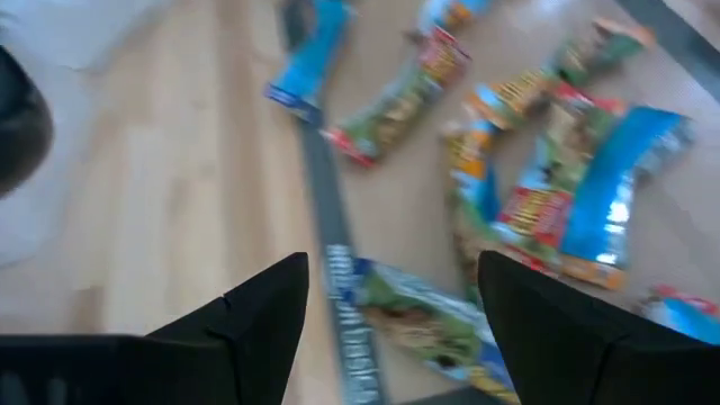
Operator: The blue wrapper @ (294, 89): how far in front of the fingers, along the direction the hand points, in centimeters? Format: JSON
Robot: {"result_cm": 20.4}
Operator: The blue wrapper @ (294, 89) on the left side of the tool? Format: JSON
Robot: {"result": true}
